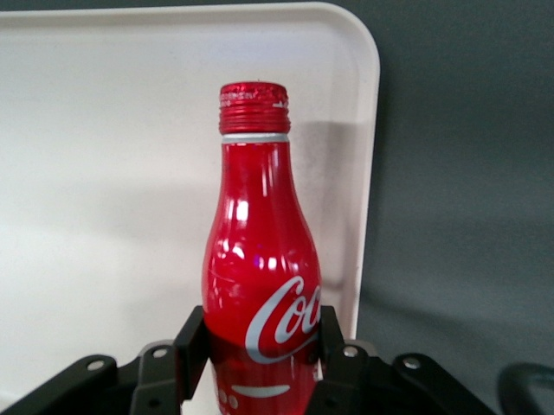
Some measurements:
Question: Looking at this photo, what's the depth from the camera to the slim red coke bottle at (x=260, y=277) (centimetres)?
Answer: 12.3 cm

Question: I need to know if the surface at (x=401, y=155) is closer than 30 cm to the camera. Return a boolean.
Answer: true

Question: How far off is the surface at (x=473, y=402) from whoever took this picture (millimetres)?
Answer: 82 mm

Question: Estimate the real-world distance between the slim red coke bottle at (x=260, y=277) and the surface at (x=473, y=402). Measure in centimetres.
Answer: 7.3 cm

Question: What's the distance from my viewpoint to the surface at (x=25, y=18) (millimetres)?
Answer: 218 mm

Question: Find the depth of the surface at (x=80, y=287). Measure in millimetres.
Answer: 225 mm

